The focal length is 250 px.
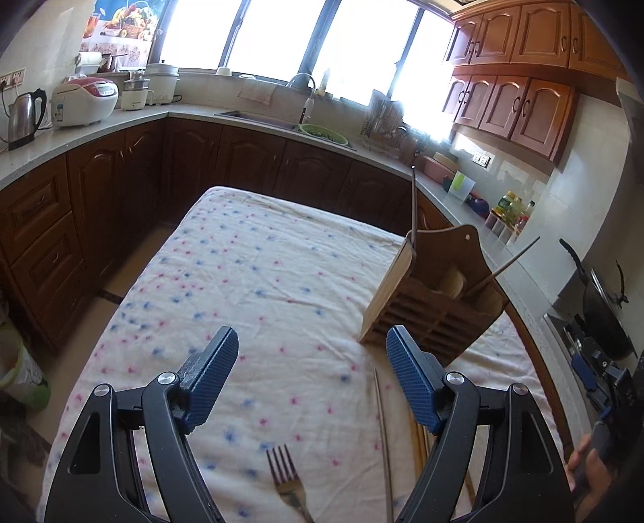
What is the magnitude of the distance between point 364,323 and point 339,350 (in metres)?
0.058

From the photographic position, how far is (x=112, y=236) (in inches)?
36.69

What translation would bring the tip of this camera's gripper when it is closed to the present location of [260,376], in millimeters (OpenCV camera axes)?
(-50, 81, 104)

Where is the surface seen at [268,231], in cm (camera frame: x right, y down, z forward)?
(-7.6, -6.1, 45.3)

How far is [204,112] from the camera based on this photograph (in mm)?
1169

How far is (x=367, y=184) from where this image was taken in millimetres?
1293

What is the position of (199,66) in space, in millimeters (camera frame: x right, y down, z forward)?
(-900, -1607, 1383)

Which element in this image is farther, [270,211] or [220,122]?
[220,122]

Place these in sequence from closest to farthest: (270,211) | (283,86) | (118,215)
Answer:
(270,211) → (118,215) → (283,86)

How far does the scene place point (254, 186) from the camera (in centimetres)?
131.6

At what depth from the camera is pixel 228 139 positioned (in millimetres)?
1147

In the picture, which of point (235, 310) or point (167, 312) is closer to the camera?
point (167, 312)

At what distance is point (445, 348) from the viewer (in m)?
0.284

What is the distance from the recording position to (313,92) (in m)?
1.378

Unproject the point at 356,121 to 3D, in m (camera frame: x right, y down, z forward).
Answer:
(0.334, -1.013, 1.540)

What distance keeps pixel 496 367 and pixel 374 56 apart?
208.6 cm

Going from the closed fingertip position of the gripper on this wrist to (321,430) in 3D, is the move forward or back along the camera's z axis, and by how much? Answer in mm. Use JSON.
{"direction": "forward", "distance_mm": 74}

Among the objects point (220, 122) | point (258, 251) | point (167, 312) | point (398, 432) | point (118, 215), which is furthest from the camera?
point (220, 122)

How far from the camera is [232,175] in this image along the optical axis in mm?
1276

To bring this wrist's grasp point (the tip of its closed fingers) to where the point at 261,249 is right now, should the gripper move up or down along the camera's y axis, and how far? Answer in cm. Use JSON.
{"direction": "up", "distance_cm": 5.8}

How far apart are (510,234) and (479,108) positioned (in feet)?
2.690

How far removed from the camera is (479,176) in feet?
4.498

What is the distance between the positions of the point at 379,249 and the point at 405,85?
1812 mm

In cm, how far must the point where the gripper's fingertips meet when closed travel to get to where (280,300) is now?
20.2

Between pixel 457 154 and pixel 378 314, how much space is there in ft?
6.664

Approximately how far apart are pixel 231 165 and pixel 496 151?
1710 mm

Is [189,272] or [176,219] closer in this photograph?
[189,272]
